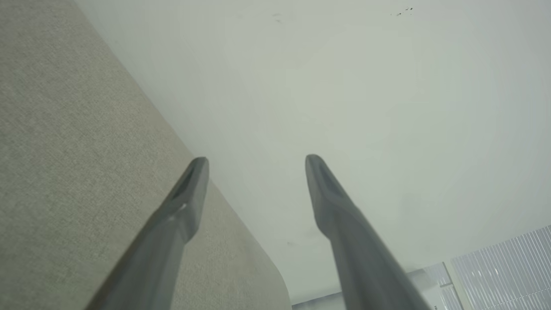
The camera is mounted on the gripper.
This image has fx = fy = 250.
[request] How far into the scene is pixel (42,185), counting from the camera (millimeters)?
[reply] 170
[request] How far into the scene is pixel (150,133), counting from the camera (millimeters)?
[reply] 336
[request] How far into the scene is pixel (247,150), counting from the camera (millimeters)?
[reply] 668
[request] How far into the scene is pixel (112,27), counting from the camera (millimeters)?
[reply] 448
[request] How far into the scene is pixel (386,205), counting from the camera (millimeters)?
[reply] 874
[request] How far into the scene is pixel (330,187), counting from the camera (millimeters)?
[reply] 87
